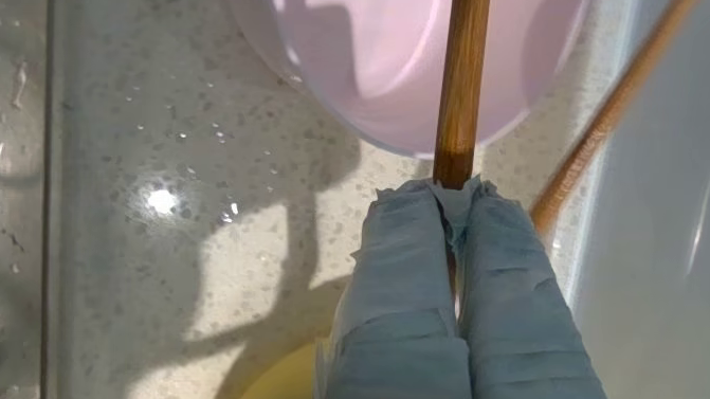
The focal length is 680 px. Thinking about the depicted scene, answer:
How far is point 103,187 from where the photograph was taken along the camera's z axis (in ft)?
0.633

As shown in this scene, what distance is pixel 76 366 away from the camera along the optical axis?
0.198m

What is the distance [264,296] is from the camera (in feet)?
0.754

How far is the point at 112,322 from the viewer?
0.661 ft

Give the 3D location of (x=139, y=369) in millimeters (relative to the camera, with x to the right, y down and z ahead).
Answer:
(-67, 53, 209)

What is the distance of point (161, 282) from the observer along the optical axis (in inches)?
8.18

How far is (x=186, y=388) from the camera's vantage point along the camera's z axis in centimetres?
22.0

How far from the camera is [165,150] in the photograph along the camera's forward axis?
0.201 metres

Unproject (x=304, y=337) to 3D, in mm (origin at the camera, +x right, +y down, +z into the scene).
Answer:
(-18, 50, 242)

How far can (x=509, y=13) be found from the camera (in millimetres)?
220
